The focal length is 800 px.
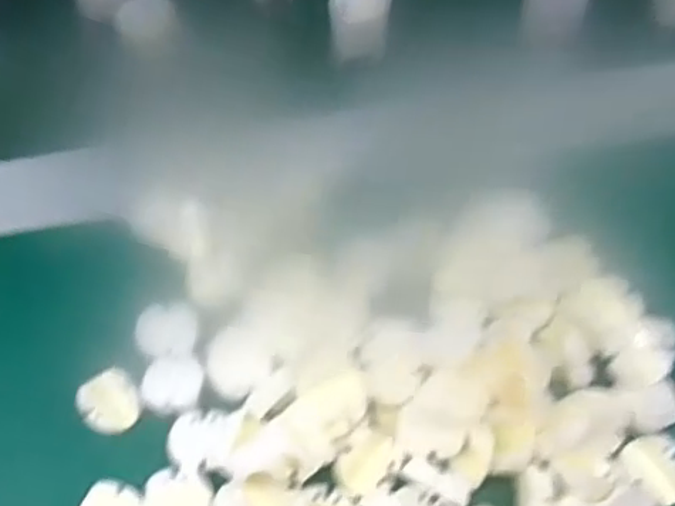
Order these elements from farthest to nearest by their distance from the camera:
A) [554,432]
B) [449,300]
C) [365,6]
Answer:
[365,6] > [449,300] > [554,432]

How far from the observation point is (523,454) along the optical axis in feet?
0.999

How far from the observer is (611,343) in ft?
1.076

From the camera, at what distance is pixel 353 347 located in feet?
1.107

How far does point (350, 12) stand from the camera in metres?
0.420

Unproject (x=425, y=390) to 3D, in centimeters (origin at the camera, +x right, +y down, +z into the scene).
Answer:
(3.6, 5.6, 32.7)

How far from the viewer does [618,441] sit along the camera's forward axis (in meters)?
0.324

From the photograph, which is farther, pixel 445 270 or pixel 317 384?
pixel 445 270

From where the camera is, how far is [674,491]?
31.8 cm

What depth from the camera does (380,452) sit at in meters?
0.326

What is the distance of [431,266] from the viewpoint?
1.184 ft

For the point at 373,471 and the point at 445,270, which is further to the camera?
the point at 445,270

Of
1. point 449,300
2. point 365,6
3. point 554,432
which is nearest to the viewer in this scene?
point 554,432

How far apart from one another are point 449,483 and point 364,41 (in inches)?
9.09

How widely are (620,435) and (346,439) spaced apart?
10.9 cm

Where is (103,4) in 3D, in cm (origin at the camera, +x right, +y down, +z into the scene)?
(-12.7, -13.4, 44.0)

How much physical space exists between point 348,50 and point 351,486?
0.741 feet

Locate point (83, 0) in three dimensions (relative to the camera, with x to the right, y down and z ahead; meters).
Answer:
(-0.138, -0.136, 0.439)

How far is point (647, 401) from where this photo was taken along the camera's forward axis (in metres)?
0.331

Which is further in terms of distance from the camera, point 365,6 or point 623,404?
point 365,6

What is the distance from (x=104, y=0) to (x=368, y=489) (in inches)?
11.67

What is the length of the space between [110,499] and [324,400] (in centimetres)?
9.8
